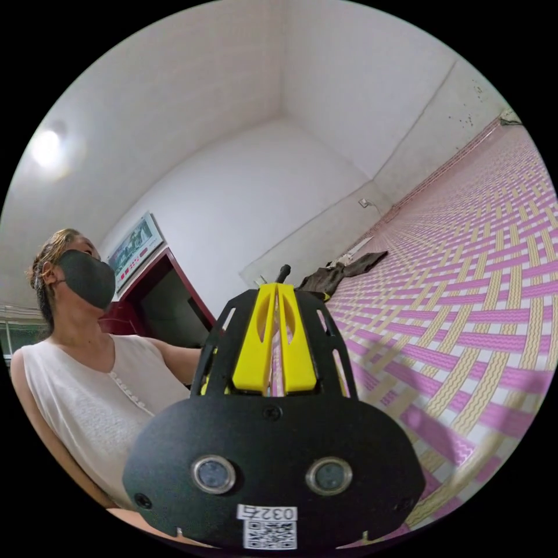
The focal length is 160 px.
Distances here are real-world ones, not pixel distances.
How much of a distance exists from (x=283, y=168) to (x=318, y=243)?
40.74 inches

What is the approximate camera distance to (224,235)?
1.655 m

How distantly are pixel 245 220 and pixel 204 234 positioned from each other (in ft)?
1.563

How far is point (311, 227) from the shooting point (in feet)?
5.611

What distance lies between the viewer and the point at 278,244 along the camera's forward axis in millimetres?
1683

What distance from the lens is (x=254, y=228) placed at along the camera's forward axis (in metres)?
1.671

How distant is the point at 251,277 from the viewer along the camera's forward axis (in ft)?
5.420

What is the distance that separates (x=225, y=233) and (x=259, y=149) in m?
1.233

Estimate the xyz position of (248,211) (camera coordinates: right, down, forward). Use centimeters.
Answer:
(-32.7, -81.6, 167.2)

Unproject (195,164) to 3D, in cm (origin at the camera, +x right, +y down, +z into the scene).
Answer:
(-109.3, -160.3, 164.7)

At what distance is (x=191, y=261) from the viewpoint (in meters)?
1.642

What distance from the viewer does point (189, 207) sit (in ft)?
5.398

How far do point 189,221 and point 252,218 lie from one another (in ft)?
2.433

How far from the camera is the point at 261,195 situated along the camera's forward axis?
5.517 ft

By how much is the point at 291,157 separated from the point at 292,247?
1.201 meters

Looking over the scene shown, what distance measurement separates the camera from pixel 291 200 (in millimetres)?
1701

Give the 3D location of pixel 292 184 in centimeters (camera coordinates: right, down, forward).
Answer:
(16.1, -118.2, 170.0)

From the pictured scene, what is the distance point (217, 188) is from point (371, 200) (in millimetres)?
1912
